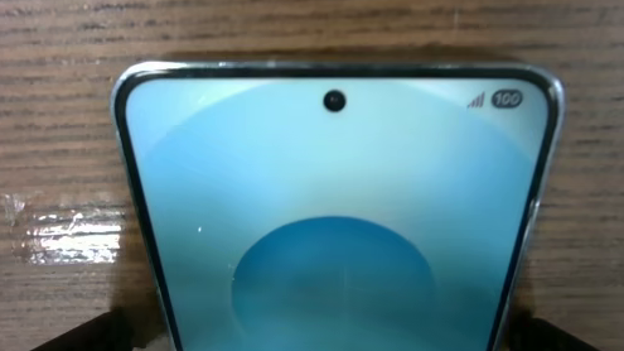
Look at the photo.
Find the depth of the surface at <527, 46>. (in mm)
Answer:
Around 69 mm.
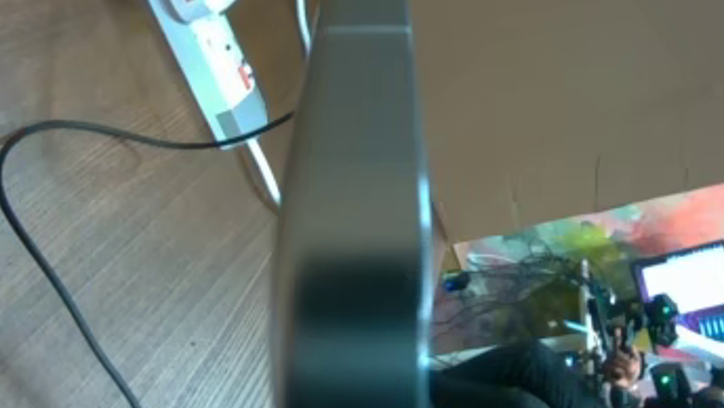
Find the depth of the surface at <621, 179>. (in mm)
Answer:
Around 917 mm.
